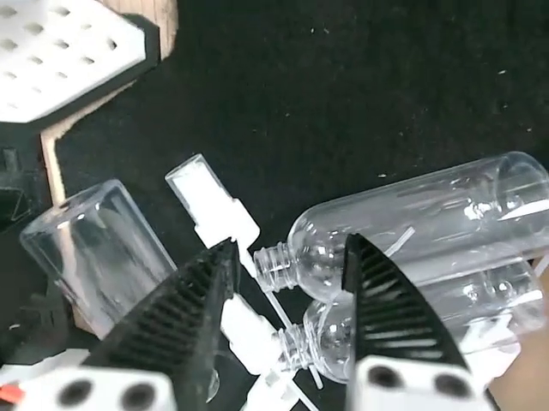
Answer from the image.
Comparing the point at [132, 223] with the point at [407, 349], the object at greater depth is the point at [132, 223].
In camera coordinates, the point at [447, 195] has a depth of 14.9 cm.
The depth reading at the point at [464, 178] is 15.1 cm.
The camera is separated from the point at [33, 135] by 15.7 cm.
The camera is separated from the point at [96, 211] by 14.6 cm.
